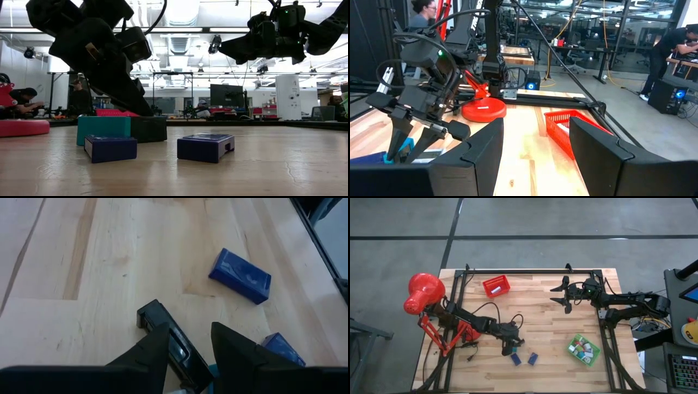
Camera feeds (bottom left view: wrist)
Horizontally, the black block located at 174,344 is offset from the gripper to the left.
